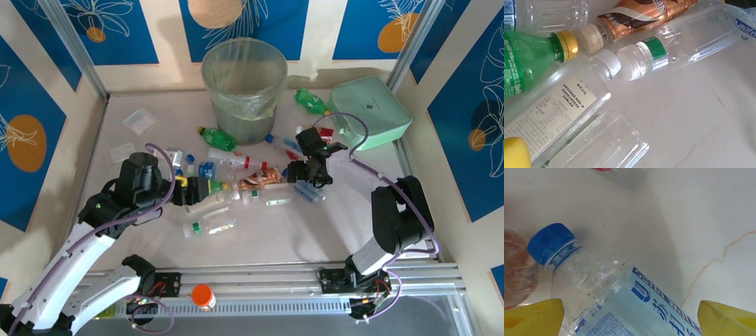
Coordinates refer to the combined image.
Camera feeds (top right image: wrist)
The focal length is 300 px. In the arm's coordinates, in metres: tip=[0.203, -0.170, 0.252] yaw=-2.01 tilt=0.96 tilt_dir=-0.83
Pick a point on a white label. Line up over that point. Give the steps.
White label: pixel (560, 118)
Where the gripper would land: (548, 164)
Gap right in the image ≈ 0.003 m
Gap up in the image ≈ 0.038 m
Image right, in the arm's axes = (cos(yaw), sin(yaw)) = (cos(-2.01), sin(-2.01)) = (-0.425, -0.905)
Image up, in the arm's axes = (-sin(yaw), cos(yaw)) = (0.905, -0.425)
Move = gap right × image right + gap up × image up = 0.003 × (-0.425, -0.905) + 0.038 × (0.905, -0.425) = (0.033, -0.019) m
New position = tip + move = (0.203, -0.170) + (0.033, -0.019) = (0.236, -0.189) m
Length of the move = √(0.033² + (-0.019)²) = 0.038 m
Lined up to begin with (within 0.02 m)? 0.038 ≥ 0.02, so no
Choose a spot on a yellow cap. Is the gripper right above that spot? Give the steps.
Yellow cap: pixel (567, 45)
Where the gripper would land: (548, 164)
Gap right in the image ≈ 0.005 m
Gap up in the image ≈ 0.112 m
Image right, in the arm's axes = (cos(yaw), sin(yaw)) = (cos(-2.01), sin(-2.01)) = (-0.425, -0.905)
Image up, in the arm's axes = (-sin(yaw), cos(yaw)) = (0.905, -0.425)
Move = gap right × image right + gap up × image up = 0.005 × (-0.425, -0.905) + 0.112 × (0.905, -0.425) = (0.099, -0.052) m
New position = tip + move = (0.203, -0.170) + (0.099, -0.052) = (0.302, -0.222) m
Length of the move = √(0.099² + (-0.052)²) = 0.112 m
Lined up (within 0.02 m)? 0.112 ≥ 0.02, so no
